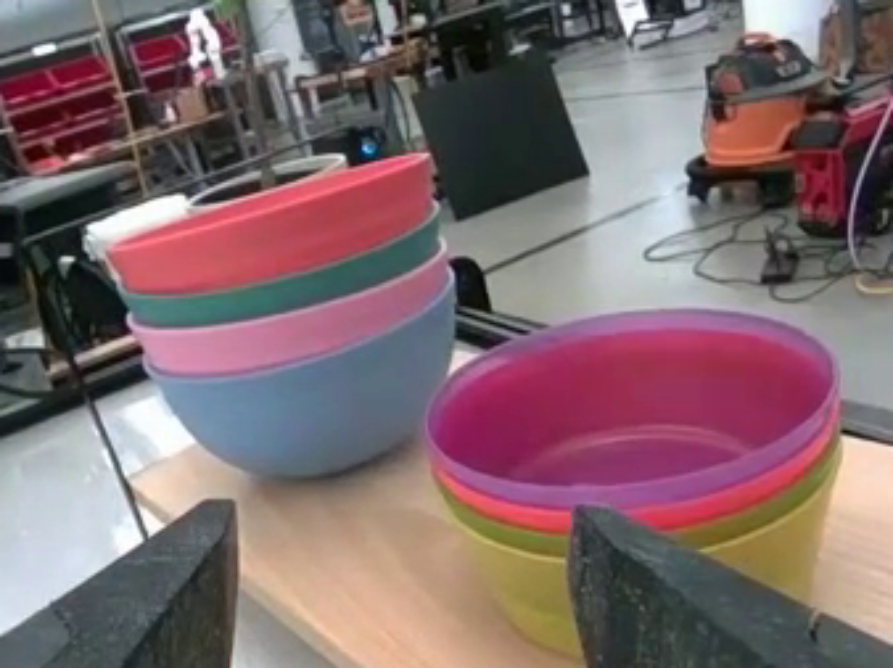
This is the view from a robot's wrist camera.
distance, fingertips to the pink bowl near [260, 344] = 9.2 in
finger-to-blue bowl near [302, 418] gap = 9.6 in
L/R of the magenta bowl near [630, 410] w.r.t. gripper = right
